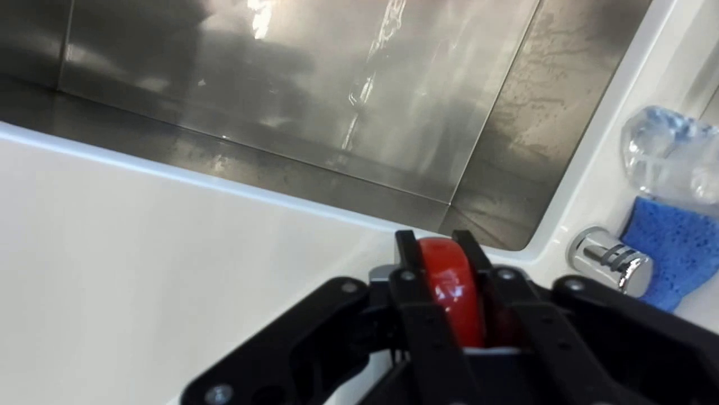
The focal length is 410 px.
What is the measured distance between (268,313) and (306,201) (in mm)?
88

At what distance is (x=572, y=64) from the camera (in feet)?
1.320

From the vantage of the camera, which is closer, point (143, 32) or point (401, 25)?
point (143, 32)

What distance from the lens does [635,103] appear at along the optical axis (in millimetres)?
343

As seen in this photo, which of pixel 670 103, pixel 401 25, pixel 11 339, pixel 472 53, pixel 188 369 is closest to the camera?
pixel 11 339

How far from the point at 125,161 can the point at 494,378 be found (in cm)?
24.0

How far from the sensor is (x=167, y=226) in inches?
10.30

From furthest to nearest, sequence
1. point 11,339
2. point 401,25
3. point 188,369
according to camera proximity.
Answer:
1. point 401,25
2. point 188,369
3. point 11,339

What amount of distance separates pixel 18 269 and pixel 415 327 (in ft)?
0.866

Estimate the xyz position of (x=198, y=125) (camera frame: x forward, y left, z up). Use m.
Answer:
(0.405, 0.161, 0.078)

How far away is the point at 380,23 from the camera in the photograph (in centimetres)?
42.2

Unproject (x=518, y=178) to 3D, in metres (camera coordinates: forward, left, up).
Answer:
(0.425, -0.161, 0.027)

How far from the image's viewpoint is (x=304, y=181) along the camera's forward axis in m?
0.385

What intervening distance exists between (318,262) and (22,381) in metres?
0.208

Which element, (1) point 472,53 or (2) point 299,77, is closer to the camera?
(2) point 299,77

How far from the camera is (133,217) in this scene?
0.832 feet

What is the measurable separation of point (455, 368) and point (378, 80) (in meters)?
0.398

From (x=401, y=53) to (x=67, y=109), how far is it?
0.310m

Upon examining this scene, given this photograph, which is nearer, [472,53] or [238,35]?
[238,35]

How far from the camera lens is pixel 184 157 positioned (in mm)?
314

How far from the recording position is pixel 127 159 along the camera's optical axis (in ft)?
0.816

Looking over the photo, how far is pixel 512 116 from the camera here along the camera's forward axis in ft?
1.506

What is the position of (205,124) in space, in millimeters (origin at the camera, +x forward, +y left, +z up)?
(407, 155, 80)
